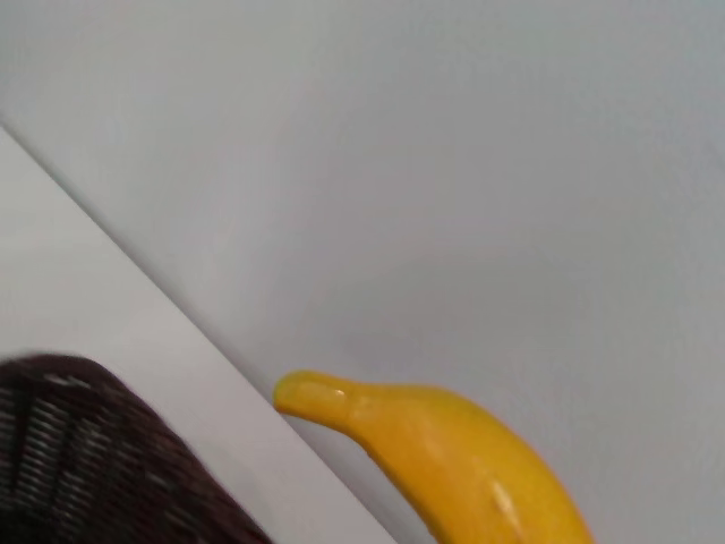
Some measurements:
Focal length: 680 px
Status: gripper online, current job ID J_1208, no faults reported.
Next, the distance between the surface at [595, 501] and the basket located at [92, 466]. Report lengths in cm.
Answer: about 28.7 cm
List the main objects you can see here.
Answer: A banana and a dark woven basket
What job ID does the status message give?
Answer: J_1208
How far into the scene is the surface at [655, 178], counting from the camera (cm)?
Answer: about 33.3 cm
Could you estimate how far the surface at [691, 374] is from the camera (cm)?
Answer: about 34.5 cm
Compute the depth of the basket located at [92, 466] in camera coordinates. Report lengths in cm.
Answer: about 38.1 cm
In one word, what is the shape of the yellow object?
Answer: Curved
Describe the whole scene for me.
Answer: A shiny yellow banana, likely a toy, reaches in from the bottom of the view. At the lower left is a dark brown, woven-looking basket, slightly blurred and partly cut off. The background is plain pale grey and white, divided by a diagonal edge.
